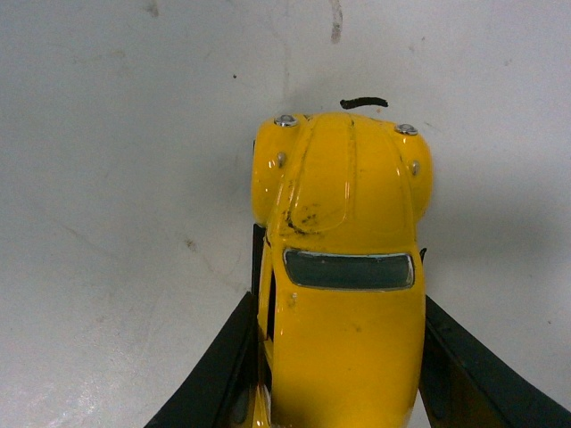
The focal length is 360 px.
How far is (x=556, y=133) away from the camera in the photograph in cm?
12.5

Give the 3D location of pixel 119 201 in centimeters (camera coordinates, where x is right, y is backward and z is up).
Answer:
(-5.0, -10.6, 0.5)

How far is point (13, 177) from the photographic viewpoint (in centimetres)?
10.2

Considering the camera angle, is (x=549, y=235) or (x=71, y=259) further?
(x=549, y=235)

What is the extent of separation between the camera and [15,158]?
0.102 m

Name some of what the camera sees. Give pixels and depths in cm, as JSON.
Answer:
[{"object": "yellow beetle toy", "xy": [343, 268], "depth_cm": 7.8}]

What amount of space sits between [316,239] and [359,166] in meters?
0.019

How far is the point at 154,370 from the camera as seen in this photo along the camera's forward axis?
111mm

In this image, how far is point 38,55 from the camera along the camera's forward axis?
3.98 inches

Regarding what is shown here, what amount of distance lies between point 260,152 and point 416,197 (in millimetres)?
40

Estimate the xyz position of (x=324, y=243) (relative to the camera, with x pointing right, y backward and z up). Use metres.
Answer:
(0.009, -0.080, -0.006)

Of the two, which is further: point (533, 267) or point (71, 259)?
point (533, 267)

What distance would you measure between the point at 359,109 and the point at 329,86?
12mm

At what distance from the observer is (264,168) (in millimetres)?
84

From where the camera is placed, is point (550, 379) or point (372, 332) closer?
point (372, 332)

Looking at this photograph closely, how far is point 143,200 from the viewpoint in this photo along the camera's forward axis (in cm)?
10.7

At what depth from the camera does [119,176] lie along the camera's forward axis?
0.345ft

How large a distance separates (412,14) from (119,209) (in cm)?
11.2
